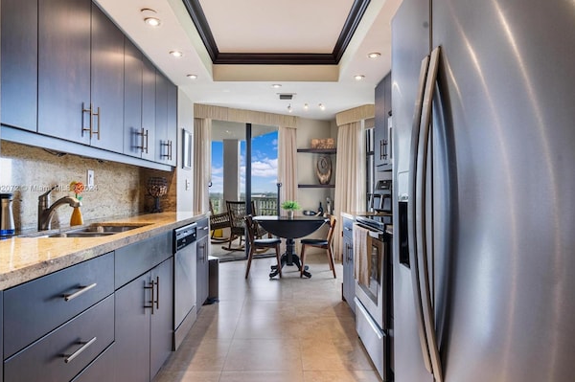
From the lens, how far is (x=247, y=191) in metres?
5.92

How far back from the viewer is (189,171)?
13.9 feet

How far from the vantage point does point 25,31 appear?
1.41 meters

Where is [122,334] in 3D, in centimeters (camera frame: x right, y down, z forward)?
(-78, 68, 161)

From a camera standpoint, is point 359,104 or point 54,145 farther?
point 359,104

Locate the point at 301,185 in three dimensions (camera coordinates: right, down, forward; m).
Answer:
(0.25, -0.10, 6.22)

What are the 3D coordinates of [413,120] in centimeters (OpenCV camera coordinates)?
(38, -22, 105)

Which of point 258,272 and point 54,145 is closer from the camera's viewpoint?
point 54,145

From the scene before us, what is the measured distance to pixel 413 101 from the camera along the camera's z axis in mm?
1094

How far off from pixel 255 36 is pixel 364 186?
10.7 feet

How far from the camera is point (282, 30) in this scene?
3.09 metres

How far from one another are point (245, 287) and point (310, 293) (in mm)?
793

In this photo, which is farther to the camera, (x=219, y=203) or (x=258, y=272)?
(x=219, y=203)

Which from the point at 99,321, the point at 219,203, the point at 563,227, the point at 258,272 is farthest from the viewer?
the point at 219,203

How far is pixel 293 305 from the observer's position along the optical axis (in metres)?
3.51

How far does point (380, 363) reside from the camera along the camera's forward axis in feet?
7.02

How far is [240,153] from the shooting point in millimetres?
6481

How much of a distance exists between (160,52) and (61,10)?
3.81 feet

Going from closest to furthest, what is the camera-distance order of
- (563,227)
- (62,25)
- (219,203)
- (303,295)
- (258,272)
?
(563,227)
(62,25)
(303,295)
(258,272)
(219,203)

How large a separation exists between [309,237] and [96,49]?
4934 mm

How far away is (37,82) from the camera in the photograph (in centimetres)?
150

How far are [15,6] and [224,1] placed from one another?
1571 millimetres

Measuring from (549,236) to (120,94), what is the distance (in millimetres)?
2503
